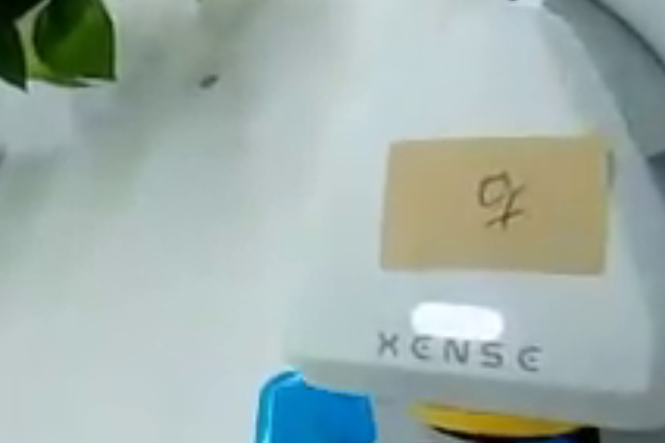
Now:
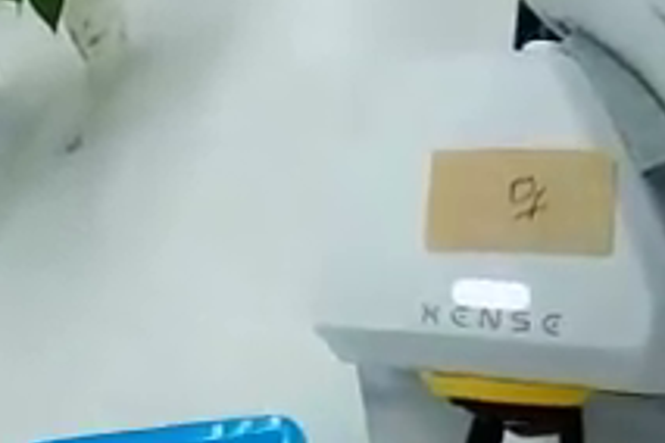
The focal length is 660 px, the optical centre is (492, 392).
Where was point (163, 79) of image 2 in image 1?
[293, 16]
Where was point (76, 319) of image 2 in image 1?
[256, 249]
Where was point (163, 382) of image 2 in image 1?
hidden
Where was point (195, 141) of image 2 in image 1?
[350, 75]
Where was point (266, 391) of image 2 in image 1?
hidden
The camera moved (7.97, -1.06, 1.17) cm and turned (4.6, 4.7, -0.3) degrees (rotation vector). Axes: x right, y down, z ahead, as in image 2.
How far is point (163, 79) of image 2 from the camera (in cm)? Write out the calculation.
In image 1: (293, 16)
Lens distortion: too large to triangulate
Depth by eye ≈ 48.8 cm
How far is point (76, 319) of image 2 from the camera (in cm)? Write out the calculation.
In image 1: (256, 249)
Lens distortion: too large to triangulate
Depth by eye ≈ 31.9 cm
